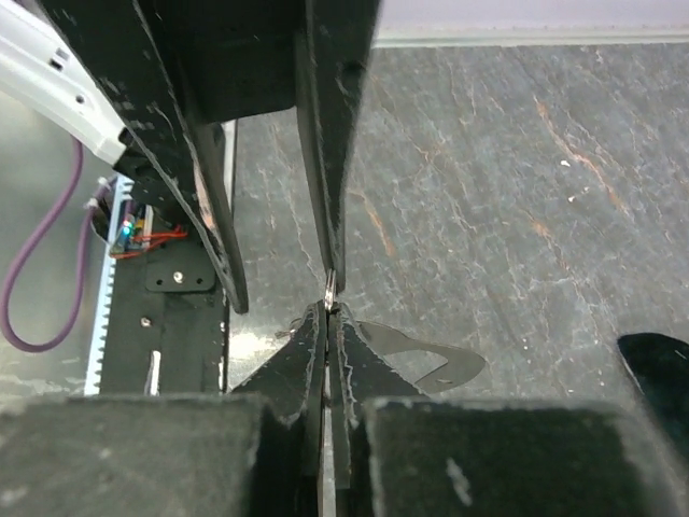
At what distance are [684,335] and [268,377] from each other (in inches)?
20.63

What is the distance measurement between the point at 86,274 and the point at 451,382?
1.239 ft

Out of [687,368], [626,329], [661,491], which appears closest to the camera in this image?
[661,491]

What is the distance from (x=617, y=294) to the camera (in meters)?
0.48

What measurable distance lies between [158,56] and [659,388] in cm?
45.8

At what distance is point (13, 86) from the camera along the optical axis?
1.077 feet

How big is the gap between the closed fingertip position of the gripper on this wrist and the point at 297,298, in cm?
32.2

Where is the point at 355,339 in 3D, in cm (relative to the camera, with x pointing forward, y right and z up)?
(10.9, 0.3, -1.9)

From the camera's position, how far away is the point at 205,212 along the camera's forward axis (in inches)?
5.77

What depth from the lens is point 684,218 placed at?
20.53 inches

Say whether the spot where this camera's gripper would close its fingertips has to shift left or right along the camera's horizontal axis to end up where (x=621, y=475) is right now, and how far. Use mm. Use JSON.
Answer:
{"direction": "right", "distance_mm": 23}

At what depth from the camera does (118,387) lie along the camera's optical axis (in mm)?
422

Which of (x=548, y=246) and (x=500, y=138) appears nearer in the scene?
(x=548, y=246)

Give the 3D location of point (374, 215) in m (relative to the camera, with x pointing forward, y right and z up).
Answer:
(0.506, 0.032, 0.046)

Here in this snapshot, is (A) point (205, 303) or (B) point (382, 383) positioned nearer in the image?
(B) point (382, 383)

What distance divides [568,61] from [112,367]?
643 mm

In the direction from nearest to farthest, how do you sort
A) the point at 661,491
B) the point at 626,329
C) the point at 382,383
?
the point at 661,491
the point at 382,383
the point at 626,329

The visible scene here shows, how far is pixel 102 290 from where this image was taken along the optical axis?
0.46 meters

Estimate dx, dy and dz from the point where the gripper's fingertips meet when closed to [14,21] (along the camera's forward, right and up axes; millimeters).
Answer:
(165, -223, 182)

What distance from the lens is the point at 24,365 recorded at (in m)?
0.43

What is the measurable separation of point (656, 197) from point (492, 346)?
0.27m

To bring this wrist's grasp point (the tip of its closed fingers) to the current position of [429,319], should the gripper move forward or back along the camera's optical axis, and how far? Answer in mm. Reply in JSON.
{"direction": "forward", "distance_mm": 316}

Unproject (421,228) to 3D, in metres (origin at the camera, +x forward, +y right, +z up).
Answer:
(0.503, 0.082, 0.032)

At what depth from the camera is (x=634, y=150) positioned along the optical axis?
555 millimetres

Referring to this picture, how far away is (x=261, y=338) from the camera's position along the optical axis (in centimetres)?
45.1

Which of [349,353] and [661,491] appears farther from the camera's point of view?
[349,353]

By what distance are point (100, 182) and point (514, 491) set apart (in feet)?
1.81
